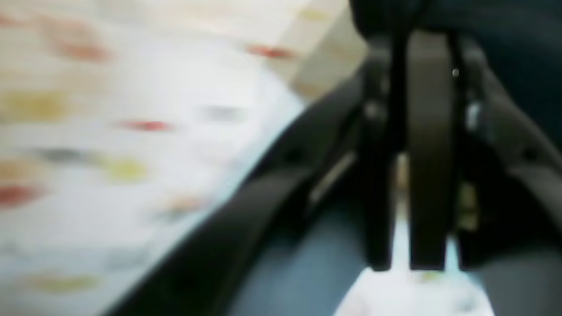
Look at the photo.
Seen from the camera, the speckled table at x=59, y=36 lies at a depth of 21.3 cm.
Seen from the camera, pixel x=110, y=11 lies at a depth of 21.1 cm.
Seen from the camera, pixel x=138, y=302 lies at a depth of 6.8 cm.
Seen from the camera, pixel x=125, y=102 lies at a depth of 21.3 cm.
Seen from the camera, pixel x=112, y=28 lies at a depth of 21.1 cm.
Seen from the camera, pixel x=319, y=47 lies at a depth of 20.4 cm.
